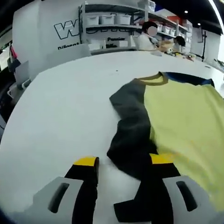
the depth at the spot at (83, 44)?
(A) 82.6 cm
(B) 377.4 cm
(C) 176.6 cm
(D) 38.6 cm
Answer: A
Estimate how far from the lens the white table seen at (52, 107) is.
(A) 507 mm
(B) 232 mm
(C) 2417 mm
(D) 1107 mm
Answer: B
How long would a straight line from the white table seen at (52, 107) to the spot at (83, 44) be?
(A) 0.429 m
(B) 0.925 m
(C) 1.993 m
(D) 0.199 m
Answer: B
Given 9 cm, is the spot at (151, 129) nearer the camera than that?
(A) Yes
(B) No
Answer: B
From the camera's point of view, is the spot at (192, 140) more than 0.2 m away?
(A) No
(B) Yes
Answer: A
